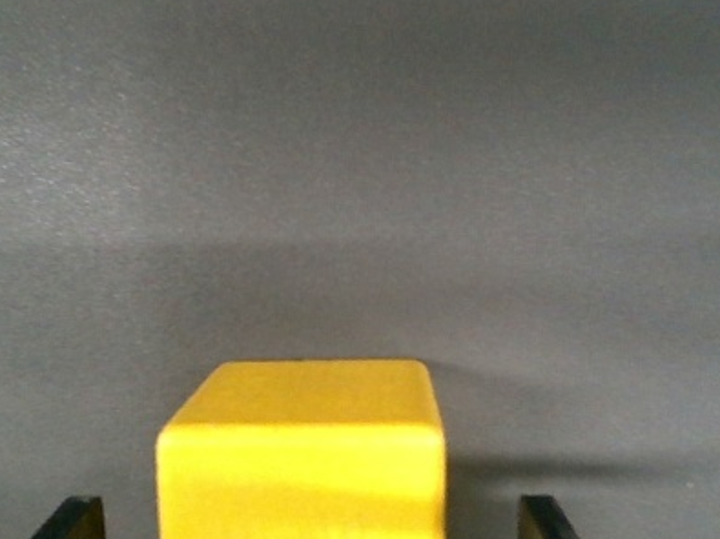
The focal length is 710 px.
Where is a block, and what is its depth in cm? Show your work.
Position in the image: (303, 525)
Endpoints: (159, 526), (445, 526)
Size in the image = 445 − 159 = 286 px
Actual size ≈ 4.8 cm
Depth = focal length × actual size ÷ size in the image = 710 × 4.8 ÷ 286 = 11.9 cm
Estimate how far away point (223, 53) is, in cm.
15.7
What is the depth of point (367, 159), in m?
0.158
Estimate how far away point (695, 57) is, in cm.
15.3
